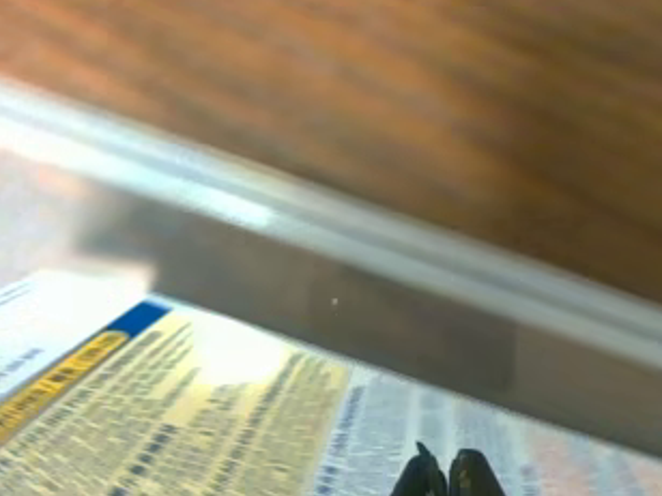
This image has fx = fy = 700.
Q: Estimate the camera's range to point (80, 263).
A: 19.6 cm
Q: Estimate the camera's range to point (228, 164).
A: 19.0 cm
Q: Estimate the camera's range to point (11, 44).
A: 19.4 cm
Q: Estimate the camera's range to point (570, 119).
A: 17.8 cm
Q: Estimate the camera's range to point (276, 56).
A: 18.6 cm
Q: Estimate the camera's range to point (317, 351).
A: 18.6 cm
